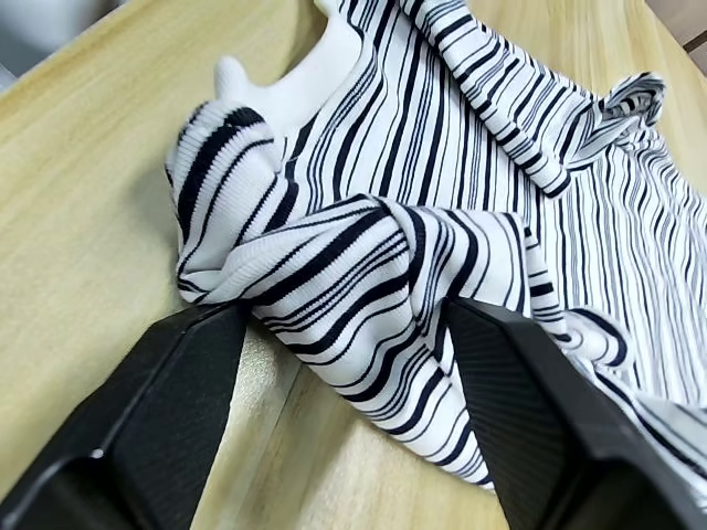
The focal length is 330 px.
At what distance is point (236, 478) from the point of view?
0.302 ft

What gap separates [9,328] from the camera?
0.079m

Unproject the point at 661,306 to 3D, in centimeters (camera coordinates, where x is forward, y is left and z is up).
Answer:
(21.1, -19.5, -1.4)

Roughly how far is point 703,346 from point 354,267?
0.272 metres

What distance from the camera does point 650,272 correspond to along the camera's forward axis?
0.219 m

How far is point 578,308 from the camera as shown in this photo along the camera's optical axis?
0.540 feet

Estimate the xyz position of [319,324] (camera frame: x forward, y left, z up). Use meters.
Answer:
(0.089, 0.009, -0.011)

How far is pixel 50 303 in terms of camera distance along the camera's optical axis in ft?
0.275

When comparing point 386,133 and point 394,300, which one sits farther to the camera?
point 386,133

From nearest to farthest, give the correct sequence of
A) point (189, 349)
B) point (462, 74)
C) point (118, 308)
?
point (189, 349), point (118, 308), point (462, 74)

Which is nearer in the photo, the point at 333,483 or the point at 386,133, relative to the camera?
the point at 333,483

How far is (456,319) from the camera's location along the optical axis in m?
0.094

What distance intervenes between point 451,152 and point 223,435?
0.152 metres

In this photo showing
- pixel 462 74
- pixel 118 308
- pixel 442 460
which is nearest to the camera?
pixel 118 308

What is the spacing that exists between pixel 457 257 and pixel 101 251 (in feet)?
0.327

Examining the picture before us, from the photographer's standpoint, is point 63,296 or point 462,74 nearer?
point 63,296

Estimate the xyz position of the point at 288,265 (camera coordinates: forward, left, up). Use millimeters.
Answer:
(82, 16, 4)

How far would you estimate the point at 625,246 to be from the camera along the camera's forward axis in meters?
0.215

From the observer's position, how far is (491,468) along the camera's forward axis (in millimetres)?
78

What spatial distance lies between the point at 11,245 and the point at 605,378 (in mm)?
209

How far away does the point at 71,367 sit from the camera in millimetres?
82

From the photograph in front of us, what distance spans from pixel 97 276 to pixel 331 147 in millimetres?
88

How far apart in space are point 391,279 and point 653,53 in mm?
642
